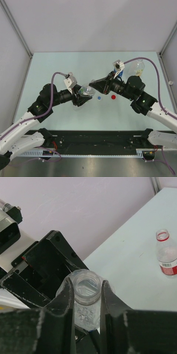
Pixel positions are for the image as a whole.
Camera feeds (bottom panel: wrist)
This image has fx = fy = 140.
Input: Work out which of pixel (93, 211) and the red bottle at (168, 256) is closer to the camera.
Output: The red bottle at (168, 256)
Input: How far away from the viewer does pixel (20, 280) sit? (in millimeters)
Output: 181 millimeters
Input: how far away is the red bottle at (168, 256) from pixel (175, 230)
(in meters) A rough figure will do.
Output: 0.23 meters
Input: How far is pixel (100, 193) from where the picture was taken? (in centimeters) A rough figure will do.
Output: 71 centimeters
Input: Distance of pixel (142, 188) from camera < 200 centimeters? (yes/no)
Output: Yes
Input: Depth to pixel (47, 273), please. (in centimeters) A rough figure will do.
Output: 22 centimeters
